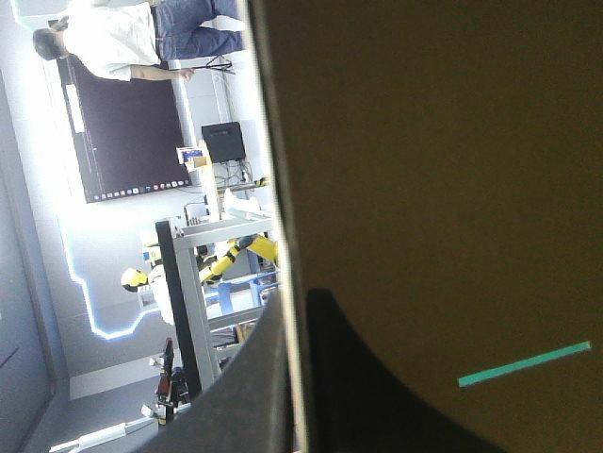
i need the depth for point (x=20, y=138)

From the viewpoint of this photo, point (x=20, y=138) is 429.8 cm away.

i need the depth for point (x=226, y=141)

From the viewpoint of this photo, point (x=226, y=141) is 429.3 cm away.

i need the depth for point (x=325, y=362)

From the viewpoint of this photo, point (x=325, y=362) is 8.3 cm away.

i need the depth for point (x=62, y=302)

From the viewpoint of this photo, point (x=62, y=302) is 452.1 cm away.

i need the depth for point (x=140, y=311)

From the viewpoint of this photo, point (x=140, y=311) is 469.5 cm away.

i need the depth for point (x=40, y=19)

From the viewpoint of this photo, point (x=40, y=19) is 402.9 cm away.

